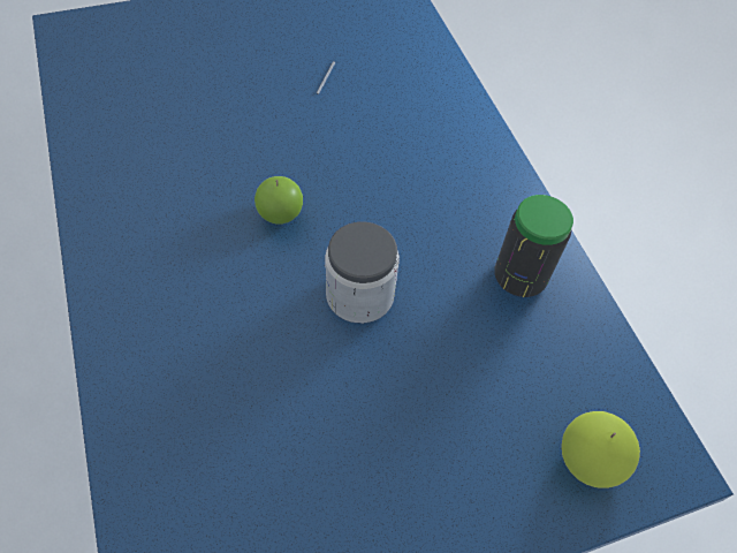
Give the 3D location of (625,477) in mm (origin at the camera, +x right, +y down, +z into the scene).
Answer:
(273, 213, 726)

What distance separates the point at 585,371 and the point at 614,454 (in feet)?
0.490

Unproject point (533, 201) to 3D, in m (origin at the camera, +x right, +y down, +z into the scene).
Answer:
(0.198, -0.091, 0.823)

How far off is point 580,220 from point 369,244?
1.276 meters

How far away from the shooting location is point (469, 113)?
108.8 cm

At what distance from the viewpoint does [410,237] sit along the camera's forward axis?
0.948 metres

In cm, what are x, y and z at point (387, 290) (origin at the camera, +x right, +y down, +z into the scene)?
(2.3, 1.7, 82.5)

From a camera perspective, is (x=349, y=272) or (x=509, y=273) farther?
(x=509, y=273)

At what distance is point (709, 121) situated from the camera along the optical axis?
217.3 cm

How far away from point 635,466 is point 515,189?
43.6cm

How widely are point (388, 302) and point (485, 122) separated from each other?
386 mm

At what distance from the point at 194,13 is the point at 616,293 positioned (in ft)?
4.056

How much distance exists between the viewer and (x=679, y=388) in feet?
5.432

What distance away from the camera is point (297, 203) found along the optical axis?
3.016 ft

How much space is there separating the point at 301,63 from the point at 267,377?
563mm

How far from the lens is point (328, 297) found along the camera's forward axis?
2.829 feet

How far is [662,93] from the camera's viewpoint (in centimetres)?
223.4

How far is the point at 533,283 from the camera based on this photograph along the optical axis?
0.870 meters

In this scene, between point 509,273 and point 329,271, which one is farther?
point 509,273

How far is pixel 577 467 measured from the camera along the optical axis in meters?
0.732
